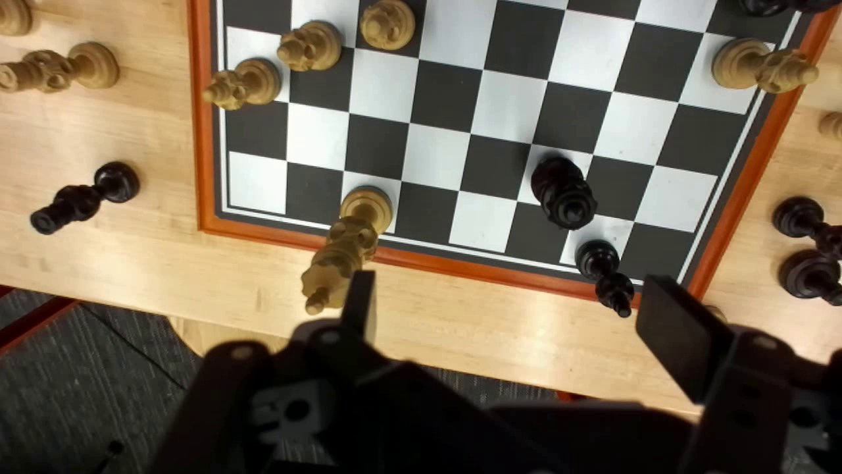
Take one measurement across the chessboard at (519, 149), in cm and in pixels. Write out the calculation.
Physical span ≈ 38.2 cm
Endpoints: (196, 149), (773, 149)
Span in pixels = 773 - 196 = 577 px
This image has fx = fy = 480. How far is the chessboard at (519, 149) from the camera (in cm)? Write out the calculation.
Distance = focal length × physical span / span in pixels = 480 × 38.2 / 577 = 31.8 cm
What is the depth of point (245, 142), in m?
0.33
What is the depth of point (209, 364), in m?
0.10
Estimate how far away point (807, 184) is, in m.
0.33
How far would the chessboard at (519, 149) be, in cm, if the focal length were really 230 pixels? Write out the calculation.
Distance = focal length × physical span / span in pixels = 230 × 38.2 / 577 = 15.2 cm
